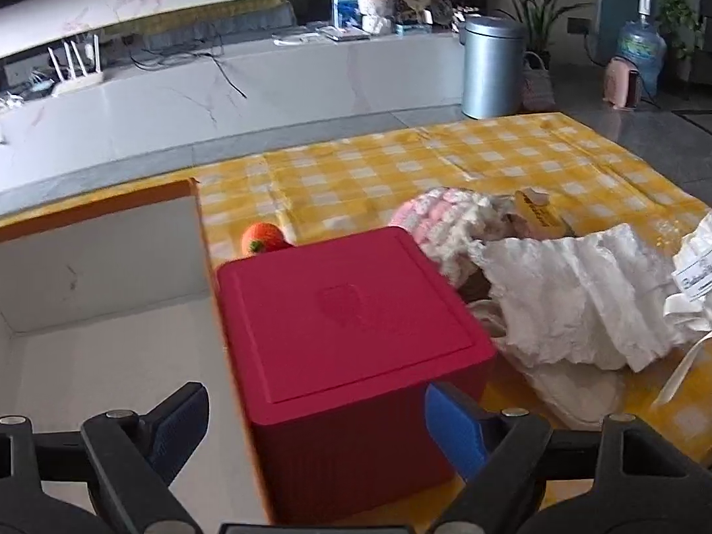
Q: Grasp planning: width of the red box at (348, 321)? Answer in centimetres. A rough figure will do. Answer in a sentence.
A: The width across the red box at (348, 321) works out to 12 centimeters.
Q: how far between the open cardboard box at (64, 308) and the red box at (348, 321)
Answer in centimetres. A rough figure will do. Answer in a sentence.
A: A straight line from the open cardboard box at (64, 308) to the red box at (348, 321) would be 29 centimeters long.
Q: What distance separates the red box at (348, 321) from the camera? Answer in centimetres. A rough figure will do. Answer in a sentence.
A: The scene depth at the red box at (348, 321) is 24 centimeters.
